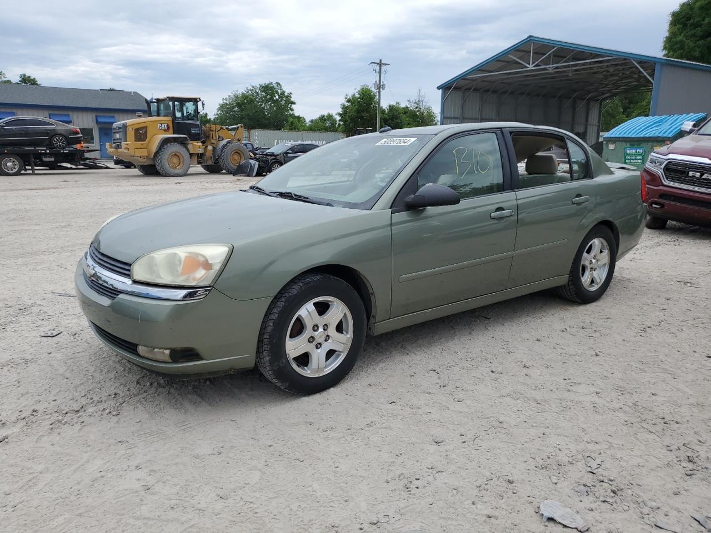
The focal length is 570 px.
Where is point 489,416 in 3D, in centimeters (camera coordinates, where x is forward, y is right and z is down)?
(303, 72, 80)

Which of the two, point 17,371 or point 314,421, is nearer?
point 314,421

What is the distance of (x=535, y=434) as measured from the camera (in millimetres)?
2834

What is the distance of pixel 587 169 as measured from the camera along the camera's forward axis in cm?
491

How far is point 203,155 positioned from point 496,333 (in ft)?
65.6

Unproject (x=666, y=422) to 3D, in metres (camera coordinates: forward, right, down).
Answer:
(2.96, 1.63, 0.82)

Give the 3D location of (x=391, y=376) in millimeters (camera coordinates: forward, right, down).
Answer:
(3535, 227, 689)

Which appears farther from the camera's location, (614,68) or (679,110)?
(614,68)

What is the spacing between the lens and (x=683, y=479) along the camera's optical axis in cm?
247

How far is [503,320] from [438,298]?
1.04 metres

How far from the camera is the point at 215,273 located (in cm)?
286

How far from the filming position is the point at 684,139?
8539 millimetres

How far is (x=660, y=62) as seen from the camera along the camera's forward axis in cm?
2159

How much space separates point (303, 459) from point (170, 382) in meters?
1.19

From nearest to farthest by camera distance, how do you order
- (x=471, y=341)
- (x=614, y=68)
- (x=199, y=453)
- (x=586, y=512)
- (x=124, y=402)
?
(x=586, y=512)
(x=199, y=453)
(x=124, y=402)
(x=471, y=341)
(x=614, y=68)

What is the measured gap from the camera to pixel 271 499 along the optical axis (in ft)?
7.71

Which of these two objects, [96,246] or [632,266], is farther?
[632,266]

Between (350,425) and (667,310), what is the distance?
3313 millimetres

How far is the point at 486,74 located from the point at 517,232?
98.8 feet

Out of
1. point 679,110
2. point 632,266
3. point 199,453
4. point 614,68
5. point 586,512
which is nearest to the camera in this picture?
point 586,512

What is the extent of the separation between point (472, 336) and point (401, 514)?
2.14 metres

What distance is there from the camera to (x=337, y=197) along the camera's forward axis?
3.71m

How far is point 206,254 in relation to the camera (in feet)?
9.50
